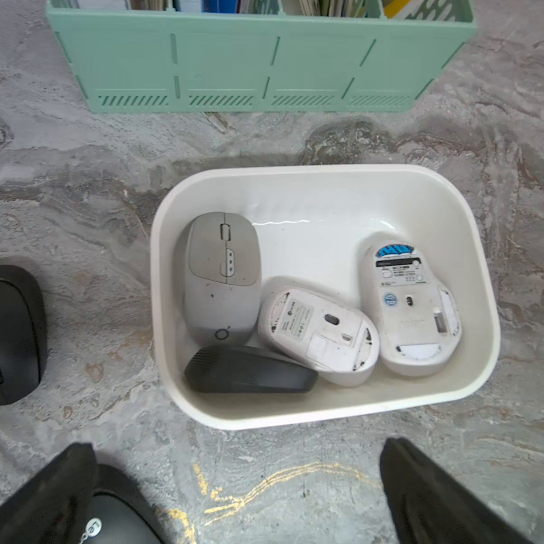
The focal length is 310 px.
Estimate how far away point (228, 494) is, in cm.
23.9
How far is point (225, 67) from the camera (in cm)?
24.3
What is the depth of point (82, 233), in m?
0.263
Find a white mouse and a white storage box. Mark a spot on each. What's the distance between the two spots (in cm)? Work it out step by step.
White mouse: at (223, 252), depth ~ 23.4 cm
White storage box: at (319, 212), depth ~ 27.8 cm
Offset in the image plane ~ 9.4 cm
Depth offset = 27.8 - 23.4 = 4.4 cm
Distance = sqrt(offset in the image plane**2 + depth offset**2) = sqrt(9.4**2 + 4.4**2) = 10.4 cm
